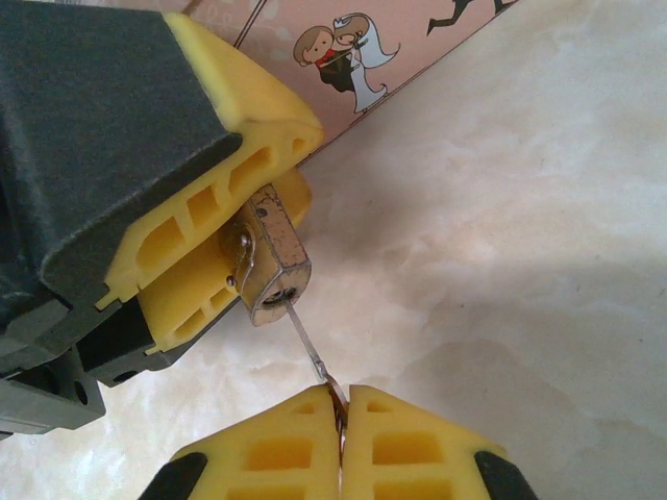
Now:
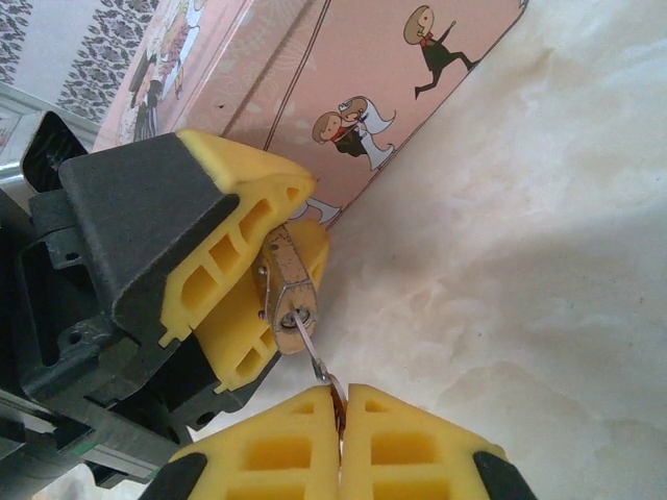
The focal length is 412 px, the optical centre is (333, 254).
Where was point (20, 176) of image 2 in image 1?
out of view
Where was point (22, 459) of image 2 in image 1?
out of view
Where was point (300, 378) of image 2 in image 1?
[240, 327]
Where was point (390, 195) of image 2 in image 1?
[374, 131]
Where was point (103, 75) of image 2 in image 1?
out of view
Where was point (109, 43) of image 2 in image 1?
out of view
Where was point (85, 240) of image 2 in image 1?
moved
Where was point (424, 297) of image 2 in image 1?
[401, 254]
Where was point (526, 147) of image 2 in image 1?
[550, 96]
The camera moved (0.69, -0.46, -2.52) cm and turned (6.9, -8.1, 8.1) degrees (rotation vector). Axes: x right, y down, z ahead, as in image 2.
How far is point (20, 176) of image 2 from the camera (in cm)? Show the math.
Same point in image 1: out of view, so can't triangulate
Depth by eye ≈ 13.8 cm
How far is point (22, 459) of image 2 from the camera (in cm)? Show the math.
Same point in image 1: out of view, so can't triangulate
Depth by eye ≈ 9.3 cm
